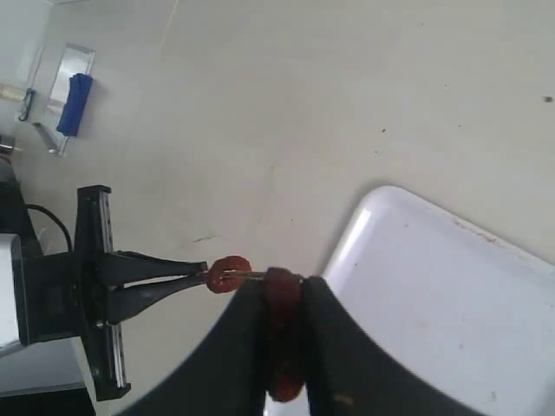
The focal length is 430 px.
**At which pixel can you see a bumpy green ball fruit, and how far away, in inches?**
can't see any bumpy green ball fruit

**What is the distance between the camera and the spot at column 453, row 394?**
11.1 in

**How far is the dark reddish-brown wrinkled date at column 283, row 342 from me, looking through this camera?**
3.9 in

